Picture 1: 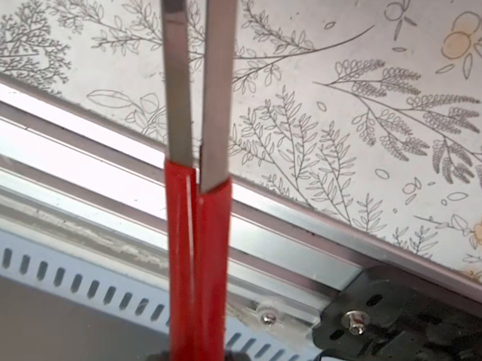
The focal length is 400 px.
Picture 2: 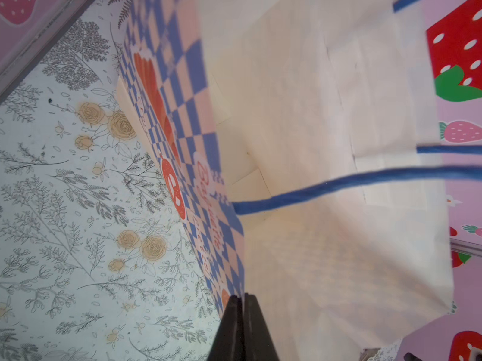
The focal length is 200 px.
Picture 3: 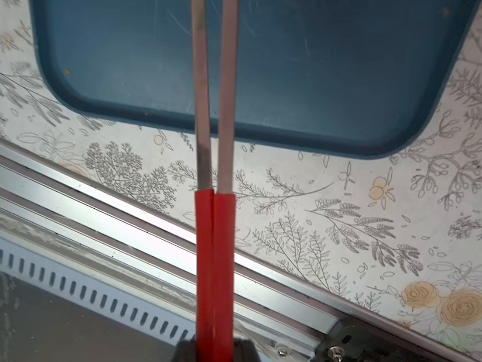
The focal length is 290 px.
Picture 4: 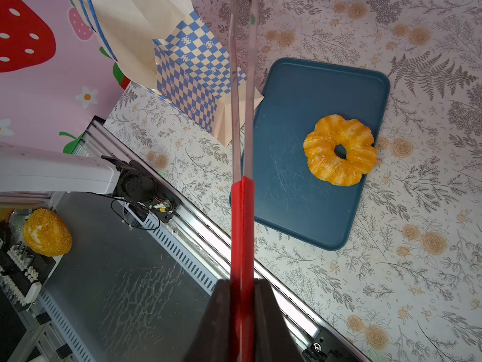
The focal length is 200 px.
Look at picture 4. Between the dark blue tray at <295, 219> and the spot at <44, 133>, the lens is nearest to the dark blue tray at <295, 219>.
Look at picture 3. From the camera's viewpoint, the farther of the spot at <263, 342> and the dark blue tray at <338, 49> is the spot at <263, 342>.
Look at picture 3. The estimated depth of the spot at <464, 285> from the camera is 273 mm.
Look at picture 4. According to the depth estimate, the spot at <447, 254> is 393 mm from the camera.
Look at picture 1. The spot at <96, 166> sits 199 mm from the camera.
